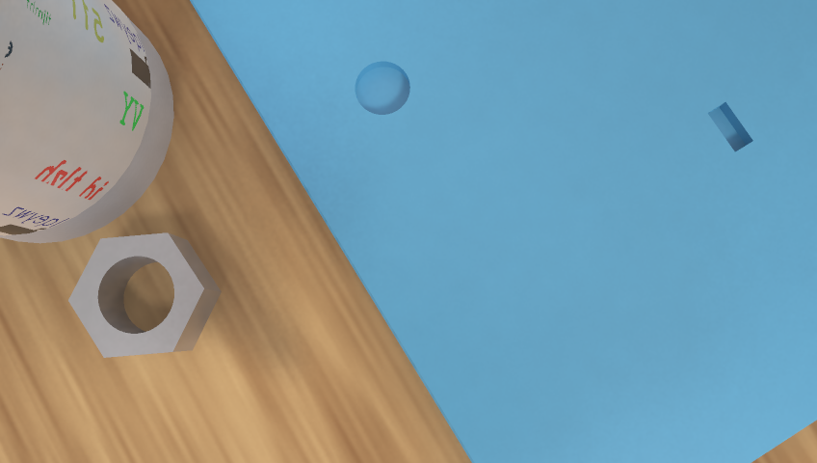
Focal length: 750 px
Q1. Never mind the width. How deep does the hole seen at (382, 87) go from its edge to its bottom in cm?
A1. approx. 0.4 cm

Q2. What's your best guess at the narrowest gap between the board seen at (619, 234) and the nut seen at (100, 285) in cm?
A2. approx. 2.9 cm

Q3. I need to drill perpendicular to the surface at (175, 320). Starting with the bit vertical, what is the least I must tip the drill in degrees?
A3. approx. 0°

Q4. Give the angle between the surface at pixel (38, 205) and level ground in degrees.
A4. approx. 90°

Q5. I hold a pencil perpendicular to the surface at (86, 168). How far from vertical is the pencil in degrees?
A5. approx. 90°

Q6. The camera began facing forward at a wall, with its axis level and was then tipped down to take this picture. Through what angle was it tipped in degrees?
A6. approx. 82°

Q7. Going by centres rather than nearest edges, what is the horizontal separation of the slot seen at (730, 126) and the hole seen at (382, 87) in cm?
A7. approx. 7.8 cm

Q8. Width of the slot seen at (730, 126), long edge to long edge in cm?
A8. approx. 0.5 cm

